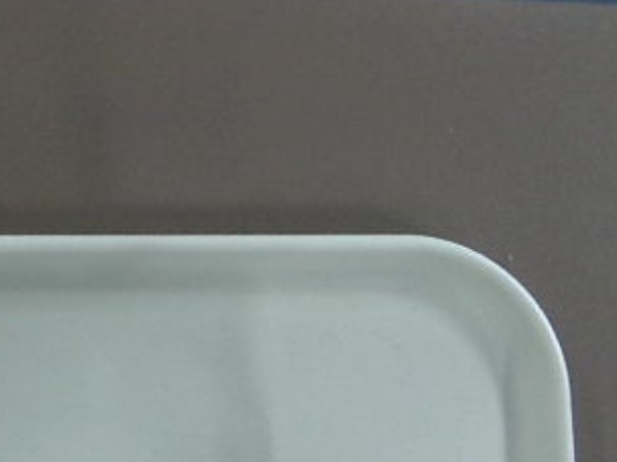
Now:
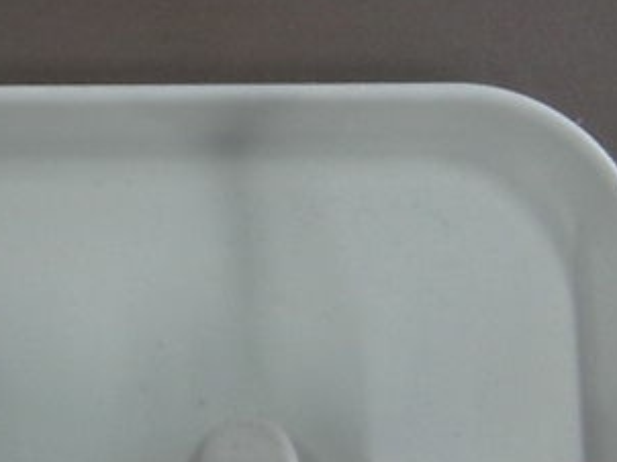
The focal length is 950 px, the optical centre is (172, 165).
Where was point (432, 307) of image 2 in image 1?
[384, 420]
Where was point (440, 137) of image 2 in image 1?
[393, 276]
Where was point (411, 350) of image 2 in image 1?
[367, 457]
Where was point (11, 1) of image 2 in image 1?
[29, 151]
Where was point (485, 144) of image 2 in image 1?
[430, 282]
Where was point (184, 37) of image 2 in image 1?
[178, 184]
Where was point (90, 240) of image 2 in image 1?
[96, 361]
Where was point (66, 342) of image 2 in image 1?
[74, 450]
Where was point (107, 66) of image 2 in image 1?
[111, 209]
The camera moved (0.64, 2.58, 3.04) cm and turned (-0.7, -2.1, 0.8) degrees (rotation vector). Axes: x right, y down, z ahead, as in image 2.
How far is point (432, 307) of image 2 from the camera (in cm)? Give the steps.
Same point in image 1: (384, 420)
Lens distortion: small
With the camera's turn undone = (384, 420) rotated by (0.7, 2.1, -0.8) degrees = (424, 407)
Disparity in y = 407 - 307 = 100 px
Pixels from centre = 407 - 165 = 242 px
Depth = (focal length × move down - pixels from centre × move ahead) / disparity = (950 × 2.58 - 242 × 3.04) / 100 = (2451 - 735.68) / 100 = 1715.32 / 100 = 17.2 cm
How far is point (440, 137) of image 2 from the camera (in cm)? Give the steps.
Same point in image 1: (393, 276)
Lens distortion: small
With the camera's turn undone = (393, 276) rotated by (0.7, 2.1, -0.8) degrees = (431, 262)
Disparity in y = 262 - 137 = 125 px
Pixels from centre = 262 - 165 = 97 px
Depth = (focal length × move down - pixels from centre × move ahead) / disparity = (950 × 2.58 - 97 × 3.04) / 125 = (2451 - 294.88) / 125 = 2156.12 / 125 = 17.2 cm
